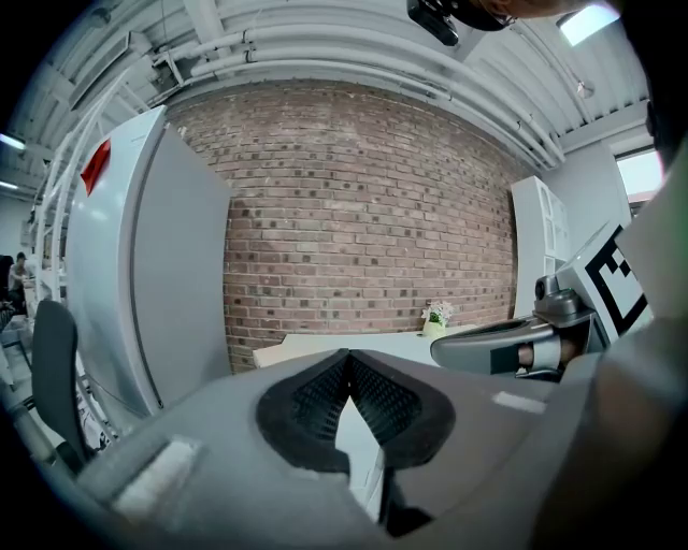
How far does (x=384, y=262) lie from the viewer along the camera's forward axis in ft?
2.84

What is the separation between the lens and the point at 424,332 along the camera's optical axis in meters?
0.84

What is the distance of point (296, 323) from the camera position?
808mm

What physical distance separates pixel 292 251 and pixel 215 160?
77.1cm

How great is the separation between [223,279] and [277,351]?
1.748 ft

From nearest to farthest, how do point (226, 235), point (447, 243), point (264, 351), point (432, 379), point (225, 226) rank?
point (432, 379) → point (264, 351) → point (225, 226) → point (226, 235) → point (447, 243)

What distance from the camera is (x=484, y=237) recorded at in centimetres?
97.5

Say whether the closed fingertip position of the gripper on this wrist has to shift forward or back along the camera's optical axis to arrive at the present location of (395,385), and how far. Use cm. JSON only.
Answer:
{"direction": "back", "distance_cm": 4.7}

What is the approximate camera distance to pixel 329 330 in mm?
834

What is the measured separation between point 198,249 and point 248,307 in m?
0.39

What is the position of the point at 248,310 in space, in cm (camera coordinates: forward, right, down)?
(77.0, -50.6, 20.4)

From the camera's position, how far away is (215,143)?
69.0cm

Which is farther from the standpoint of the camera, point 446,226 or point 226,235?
point 446,226

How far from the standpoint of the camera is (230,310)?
75.5cm

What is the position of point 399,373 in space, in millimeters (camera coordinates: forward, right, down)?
(69, 26, 49)

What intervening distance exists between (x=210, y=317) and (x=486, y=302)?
1.72m

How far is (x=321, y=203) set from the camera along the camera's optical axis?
0.81 m

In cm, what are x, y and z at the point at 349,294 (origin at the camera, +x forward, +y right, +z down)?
(84.3, 2.6, 11.8)

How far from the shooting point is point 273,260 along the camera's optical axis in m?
0.78

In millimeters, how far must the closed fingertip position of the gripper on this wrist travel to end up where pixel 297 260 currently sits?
742

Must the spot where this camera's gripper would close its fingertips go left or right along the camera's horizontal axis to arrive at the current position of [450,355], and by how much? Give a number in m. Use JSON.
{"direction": "right", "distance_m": 0.084}

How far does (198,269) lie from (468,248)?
58.43 inches

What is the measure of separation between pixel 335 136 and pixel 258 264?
863 mm

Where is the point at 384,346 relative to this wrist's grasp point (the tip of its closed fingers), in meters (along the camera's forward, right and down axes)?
(0.599, 0.176, 0.294)

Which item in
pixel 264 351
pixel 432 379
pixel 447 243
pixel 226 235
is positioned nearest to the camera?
pixel 432 379

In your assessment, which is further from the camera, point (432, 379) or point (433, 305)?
point (433, 305)

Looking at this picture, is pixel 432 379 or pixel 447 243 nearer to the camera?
pixel 432 379
